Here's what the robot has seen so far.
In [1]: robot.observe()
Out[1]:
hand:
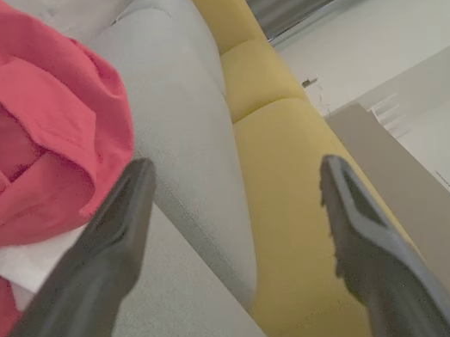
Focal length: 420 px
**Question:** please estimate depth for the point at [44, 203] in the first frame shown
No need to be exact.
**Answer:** 25 cm

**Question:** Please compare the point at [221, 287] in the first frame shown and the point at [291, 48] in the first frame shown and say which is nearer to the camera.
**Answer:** the point at [221, 287] in the first frame shown

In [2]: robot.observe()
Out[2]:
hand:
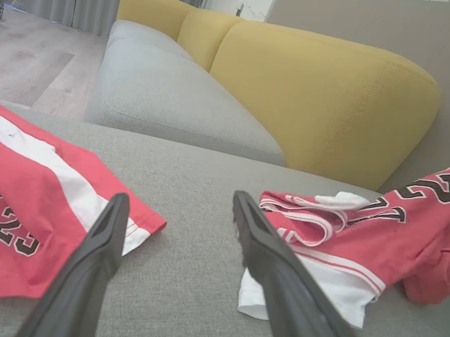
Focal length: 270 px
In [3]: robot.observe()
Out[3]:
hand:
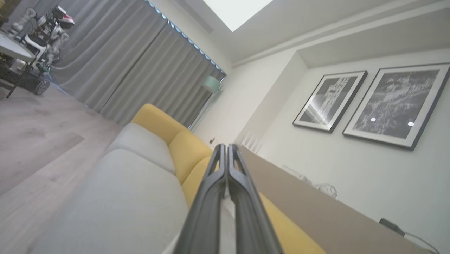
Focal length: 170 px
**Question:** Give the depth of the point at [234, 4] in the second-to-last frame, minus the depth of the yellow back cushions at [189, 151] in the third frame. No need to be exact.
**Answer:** 51 cm

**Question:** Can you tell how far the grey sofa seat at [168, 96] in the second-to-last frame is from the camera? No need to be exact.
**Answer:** 70 cm

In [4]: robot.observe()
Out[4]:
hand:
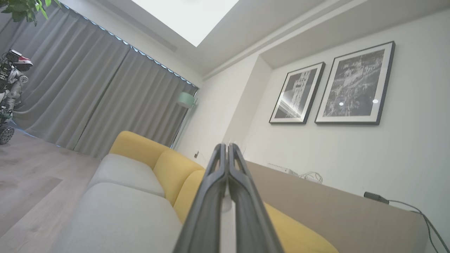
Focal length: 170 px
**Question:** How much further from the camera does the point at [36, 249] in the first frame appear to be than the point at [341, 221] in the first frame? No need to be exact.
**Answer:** 16 cm

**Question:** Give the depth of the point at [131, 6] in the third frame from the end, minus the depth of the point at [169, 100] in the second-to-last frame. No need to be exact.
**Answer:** -97 cm

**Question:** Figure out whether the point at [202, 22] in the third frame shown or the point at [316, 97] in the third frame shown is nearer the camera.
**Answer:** the point at [316, 97] in the third frame shown

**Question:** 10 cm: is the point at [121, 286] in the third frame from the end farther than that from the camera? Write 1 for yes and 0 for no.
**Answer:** 1

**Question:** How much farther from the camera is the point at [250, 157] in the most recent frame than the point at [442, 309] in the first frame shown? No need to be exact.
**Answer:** 169 cm

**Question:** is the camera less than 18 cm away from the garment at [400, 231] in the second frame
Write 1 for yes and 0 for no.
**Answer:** 0

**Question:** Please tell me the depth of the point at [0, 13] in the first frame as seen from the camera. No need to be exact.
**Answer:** 25 cm

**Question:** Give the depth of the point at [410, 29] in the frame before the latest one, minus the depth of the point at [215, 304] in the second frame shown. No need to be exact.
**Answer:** 93 cm

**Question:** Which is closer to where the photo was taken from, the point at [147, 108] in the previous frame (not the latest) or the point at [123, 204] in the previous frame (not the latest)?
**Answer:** the point at [123, 204] in the previous frame (not the latest)

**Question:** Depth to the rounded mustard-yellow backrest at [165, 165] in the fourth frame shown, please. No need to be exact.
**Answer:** 190 cm

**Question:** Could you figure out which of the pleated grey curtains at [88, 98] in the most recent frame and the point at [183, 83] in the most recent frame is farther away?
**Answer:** the point at [183, 83] in the most recent frame

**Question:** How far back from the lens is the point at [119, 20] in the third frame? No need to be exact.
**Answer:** 268 cm

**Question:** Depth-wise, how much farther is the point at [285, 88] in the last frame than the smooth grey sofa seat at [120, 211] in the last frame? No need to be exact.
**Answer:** 103 cm

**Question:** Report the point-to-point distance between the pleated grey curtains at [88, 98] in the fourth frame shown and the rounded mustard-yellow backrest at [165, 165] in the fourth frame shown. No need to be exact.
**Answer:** 183 cm

